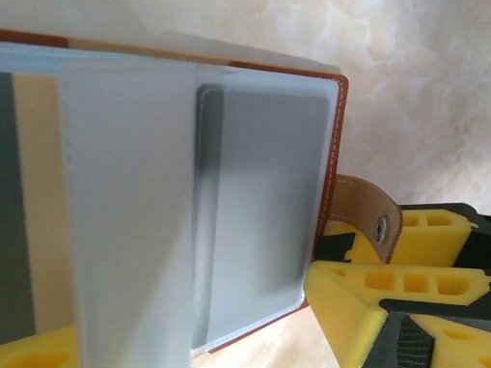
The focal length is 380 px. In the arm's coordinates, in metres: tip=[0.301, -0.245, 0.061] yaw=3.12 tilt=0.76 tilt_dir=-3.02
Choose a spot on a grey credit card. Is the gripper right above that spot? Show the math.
Grey credit card: at (259, 209)
Where the gripper would land: (198, 274)
Offset right in the image ≈ 0.025 m
Offset up in the image ≈ 0.015 m
Image right, in the arm's axes = (cos(yaw), sin(yaw)) = (cos(3.12), sin(3.12)) = (-1.000, 0.022)
Image up, in the arm's axes = (-sin(yaw), cos(yaw)) = (-0.022, -1.000)
Move = offset right × image right + offset up × image up = 0.025 × (-1.000, 0.022) + 0.015 × (-0.022, -1.000) = (-0.025, -0.014) m
New position = tip + move = (0.301, -0.245) + (-0.025, -0.014) = (0.276, -0.259) m
Length of the move = √((-0.025)² + (-0.014)²) = 0.029 m
Lined up (within 0.02 m)? 0.029 ≥ 0.02, so no
